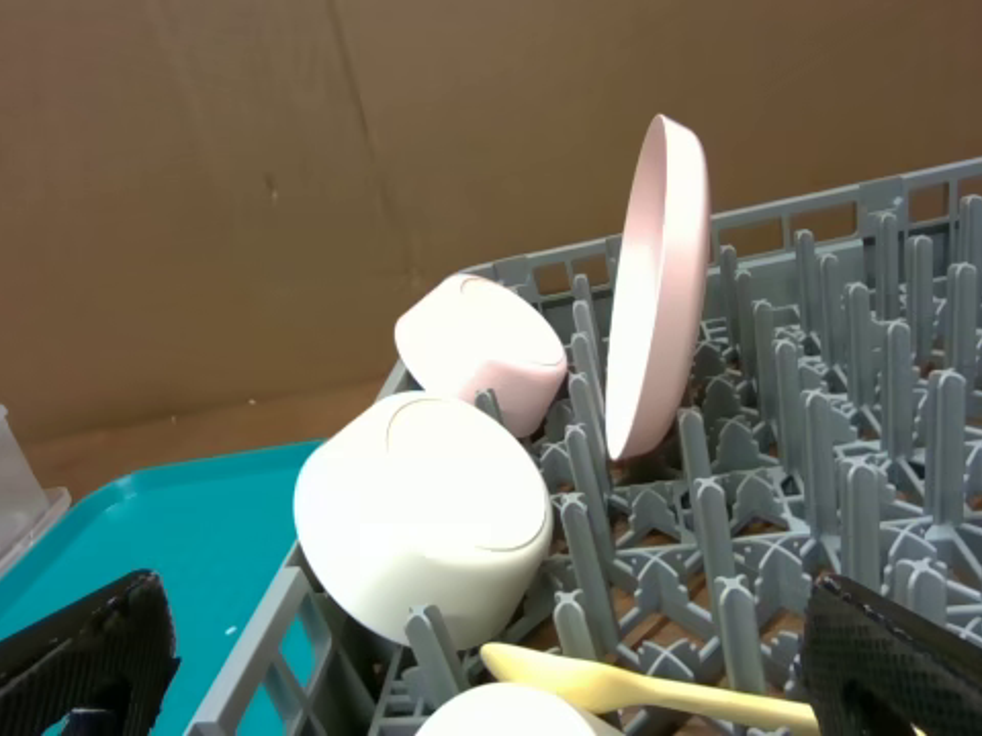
Teleop check — nudging the hand 10 cm forward, would it still be short of the grey dish rack at x=903, y=450? yes
Is the grey dish rack at x=903, y=450 on the gripper's right or left side? right
